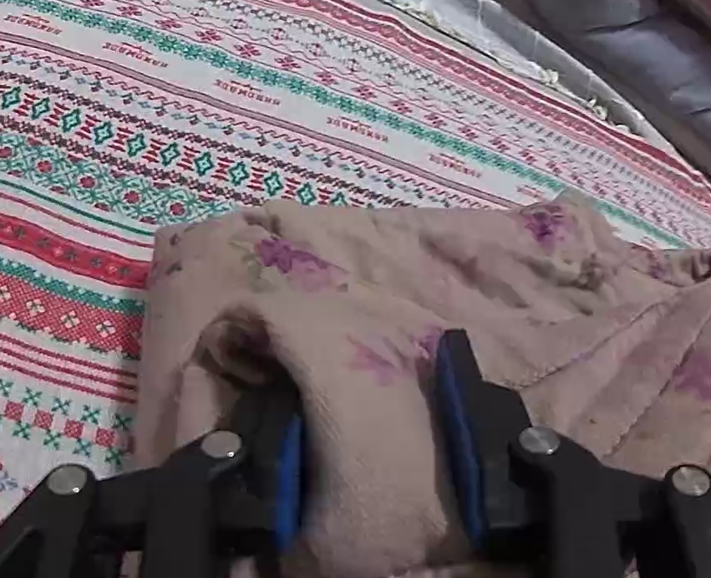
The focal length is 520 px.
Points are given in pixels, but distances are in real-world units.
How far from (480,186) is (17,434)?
297mm

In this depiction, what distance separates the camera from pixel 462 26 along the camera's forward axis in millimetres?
466

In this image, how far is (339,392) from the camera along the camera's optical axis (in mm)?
103

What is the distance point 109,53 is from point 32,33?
5.1 centimetres

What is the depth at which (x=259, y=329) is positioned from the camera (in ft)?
0.373

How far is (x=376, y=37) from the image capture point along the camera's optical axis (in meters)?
0.373

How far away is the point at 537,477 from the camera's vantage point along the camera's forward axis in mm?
77

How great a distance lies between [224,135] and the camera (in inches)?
9.63

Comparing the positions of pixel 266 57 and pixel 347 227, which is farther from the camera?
pixel 266 57

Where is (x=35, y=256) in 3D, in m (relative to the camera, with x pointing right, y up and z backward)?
(-0.122, 0.009, -0.168)

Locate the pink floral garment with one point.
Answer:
[398,294]

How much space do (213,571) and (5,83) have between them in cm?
24.2

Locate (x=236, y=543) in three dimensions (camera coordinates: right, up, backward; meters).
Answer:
(-0.020, -0.042, -0.075)

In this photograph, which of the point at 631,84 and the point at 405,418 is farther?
the point at 631,84

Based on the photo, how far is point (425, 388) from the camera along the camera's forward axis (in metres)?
0.113

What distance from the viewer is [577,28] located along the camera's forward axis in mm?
502

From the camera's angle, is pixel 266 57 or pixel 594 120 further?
pixel 594 120

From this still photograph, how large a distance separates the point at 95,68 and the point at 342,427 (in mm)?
231
